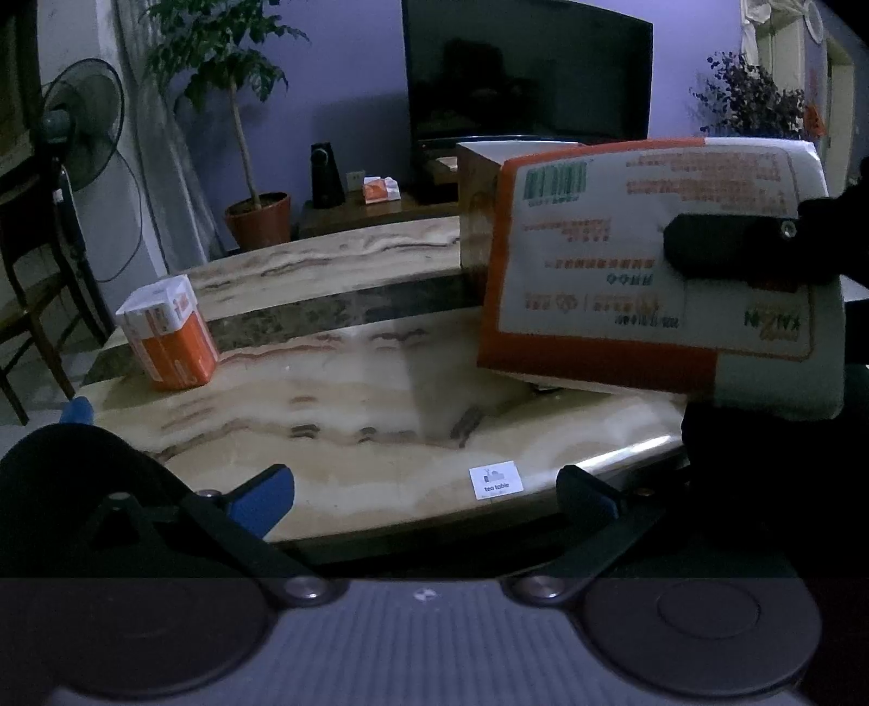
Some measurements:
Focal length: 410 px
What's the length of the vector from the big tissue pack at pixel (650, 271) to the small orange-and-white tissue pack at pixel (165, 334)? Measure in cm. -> about 48.2 centimetres
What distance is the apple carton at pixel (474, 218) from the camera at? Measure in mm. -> about 504 millimetres
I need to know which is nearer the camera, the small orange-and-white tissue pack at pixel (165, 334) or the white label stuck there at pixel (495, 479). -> the white label stuck there
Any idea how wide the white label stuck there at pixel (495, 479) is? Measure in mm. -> about 43 millimetres
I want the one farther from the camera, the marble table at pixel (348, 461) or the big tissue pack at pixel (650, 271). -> the marble table
